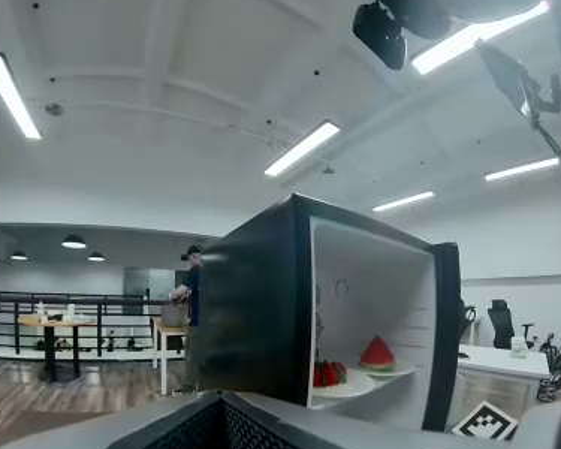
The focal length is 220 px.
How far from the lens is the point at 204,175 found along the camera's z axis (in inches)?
154.78

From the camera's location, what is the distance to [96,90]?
232.8 cm

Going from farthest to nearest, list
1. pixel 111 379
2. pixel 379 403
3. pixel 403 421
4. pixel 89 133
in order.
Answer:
pixel 89 133 > pixel 111 379 > pixel 379 403 > pixel 403 421

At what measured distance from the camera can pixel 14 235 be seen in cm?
270.4

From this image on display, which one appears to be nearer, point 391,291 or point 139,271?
point 391,291

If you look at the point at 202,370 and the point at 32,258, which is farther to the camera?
the point at 32,258

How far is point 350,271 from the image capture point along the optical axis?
1.983ft

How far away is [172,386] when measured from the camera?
1901 mm

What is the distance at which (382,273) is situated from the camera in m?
0.55

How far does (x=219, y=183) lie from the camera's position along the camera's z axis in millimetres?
4078

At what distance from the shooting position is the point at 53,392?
1085mm

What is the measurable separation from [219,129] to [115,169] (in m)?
1.77

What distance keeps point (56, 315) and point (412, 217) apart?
669.8 cm

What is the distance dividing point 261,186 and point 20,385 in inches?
194.03

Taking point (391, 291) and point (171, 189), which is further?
point (171, 189)

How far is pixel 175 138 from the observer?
354.2 centimetres

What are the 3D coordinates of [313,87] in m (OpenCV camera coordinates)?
(0.488, -1.794, 2.984)

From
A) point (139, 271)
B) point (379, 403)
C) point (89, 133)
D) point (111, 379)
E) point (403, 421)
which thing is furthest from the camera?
point (139, 271)

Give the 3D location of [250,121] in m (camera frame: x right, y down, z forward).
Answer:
(-0.399, -1.588, 3.497)

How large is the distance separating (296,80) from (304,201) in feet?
10.47

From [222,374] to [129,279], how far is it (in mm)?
5035

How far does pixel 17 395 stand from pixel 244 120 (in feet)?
14.96

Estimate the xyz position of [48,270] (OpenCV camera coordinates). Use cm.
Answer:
(-482.1, 68.0, 313.7)
